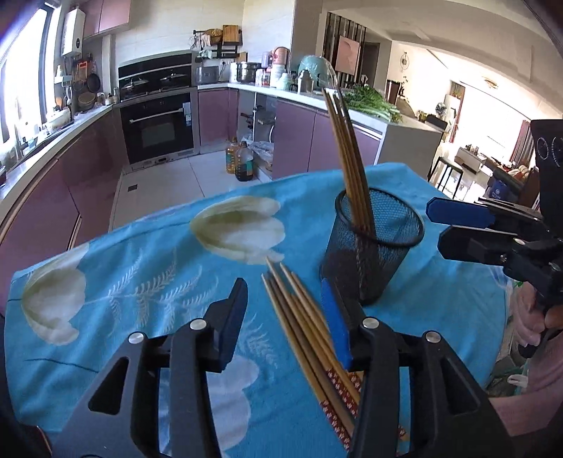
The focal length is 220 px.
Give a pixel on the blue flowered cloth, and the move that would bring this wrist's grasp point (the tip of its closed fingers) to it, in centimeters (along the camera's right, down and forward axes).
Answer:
[140, 282], offset (-15.6, 2.4, 6.3)

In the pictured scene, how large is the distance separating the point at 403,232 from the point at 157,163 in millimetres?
2410

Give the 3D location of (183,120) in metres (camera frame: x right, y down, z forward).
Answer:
(-1.020, -1.098, 1.856)

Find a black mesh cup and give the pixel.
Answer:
(372, 246)

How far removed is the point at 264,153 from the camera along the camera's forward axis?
160.5 centimetres

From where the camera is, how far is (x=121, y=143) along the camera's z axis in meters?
1.59

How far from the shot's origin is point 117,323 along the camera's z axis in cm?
15.6

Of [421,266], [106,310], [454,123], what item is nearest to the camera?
[106,310]

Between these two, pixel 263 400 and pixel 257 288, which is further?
pixel 257 288

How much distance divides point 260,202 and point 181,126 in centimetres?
212.7

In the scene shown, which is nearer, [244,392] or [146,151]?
[244,392]

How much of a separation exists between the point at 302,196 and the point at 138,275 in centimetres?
25.9

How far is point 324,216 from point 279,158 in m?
1.23

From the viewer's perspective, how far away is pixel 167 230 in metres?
0.25

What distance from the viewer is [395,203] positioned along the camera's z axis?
0.20 meters

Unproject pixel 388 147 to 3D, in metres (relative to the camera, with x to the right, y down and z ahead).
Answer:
(0.400, -0.305, 0.713)

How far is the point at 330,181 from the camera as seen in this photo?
379 millimetres

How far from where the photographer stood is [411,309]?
20.5 centimetres

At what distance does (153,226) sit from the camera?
0.25 m
